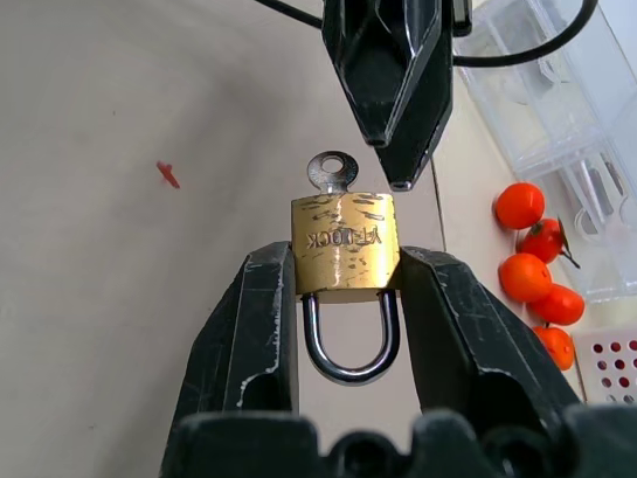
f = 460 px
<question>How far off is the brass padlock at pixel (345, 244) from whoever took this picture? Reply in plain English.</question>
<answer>The distance between the lens and the brass padlock at pixel (345, 244) is 0.100m.</answer>
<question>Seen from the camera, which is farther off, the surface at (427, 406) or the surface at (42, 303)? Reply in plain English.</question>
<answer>In terms of distance to the camera, between the surface at (427, 406) and the surface at (42, 303) the larger belongs to the surface at (42, 303).</answer>
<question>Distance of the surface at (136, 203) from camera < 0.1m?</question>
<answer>No</answer>
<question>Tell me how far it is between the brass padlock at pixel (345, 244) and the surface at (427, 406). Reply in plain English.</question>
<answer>The 3D distance between the brass padlock at pixel (345, 244) and the surface at (427, 406) comes to 0.037m.</answer>
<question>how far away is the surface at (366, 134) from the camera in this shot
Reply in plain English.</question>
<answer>The distance from the camera to the surface at (366, 134) comes out to 0.099m.</answer>
